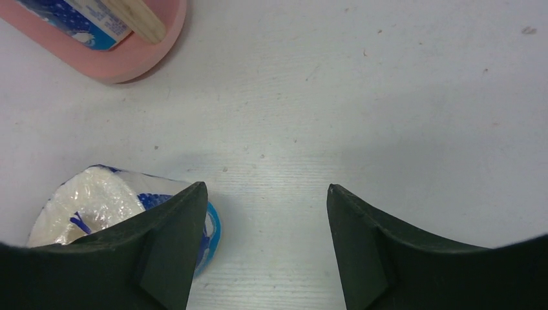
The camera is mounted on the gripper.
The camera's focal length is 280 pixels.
Is the camera closer to the spot at pixel (41,219) than to the spot at pixel (134,294)? Yes or no?
Answer:
no
Compare the spot at pixel (375,248) with the spot at pixel (403,155): which one is closer to the camera?
Answer:
the spot at pixel (375,248)
i need the depth for the spot at pixel (300,219)
Answer:
273 millimeters
How far is the spot at pixel (300,219) located from the spot at pixel (270,132)?
Answer:
96 millimeters
